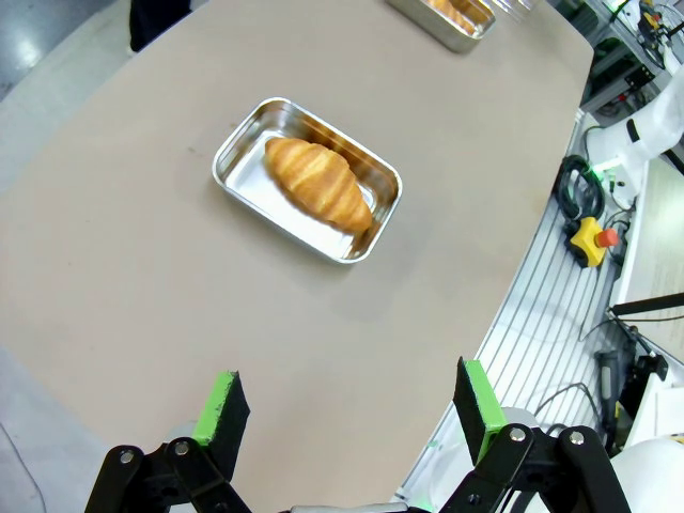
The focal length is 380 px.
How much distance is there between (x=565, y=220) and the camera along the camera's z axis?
2.380 feet

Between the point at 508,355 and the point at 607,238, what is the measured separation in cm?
32.0

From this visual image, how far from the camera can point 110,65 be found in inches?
48.24

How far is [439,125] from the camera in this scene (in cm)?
52.2

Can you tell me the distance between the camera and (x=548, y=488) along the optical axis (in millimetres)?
91

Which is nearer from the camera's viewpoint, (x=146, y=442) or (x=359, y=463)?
(x=146, y=442)

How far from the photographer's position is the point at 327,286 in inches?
17.08

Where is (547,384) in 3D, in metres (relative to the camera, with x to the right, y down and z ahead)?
(0.365, 0.199, 0.631)

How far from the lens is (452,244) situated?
493 mm

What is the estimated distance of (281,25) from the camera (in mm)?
475

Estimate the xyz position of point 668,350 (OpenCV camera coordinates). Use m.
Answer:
(0.635, 0.147, 0.575)

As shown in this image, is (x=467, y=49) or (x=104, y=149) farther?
(x=467, y=49)

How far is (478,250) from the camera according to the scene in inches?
19.83

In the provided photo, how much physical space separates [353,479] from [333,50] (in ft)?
1.857

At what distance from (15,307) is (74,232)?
11.5cm

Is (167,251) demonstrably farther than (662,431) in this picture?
No

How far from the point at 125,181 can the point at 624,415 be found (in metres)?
0.970
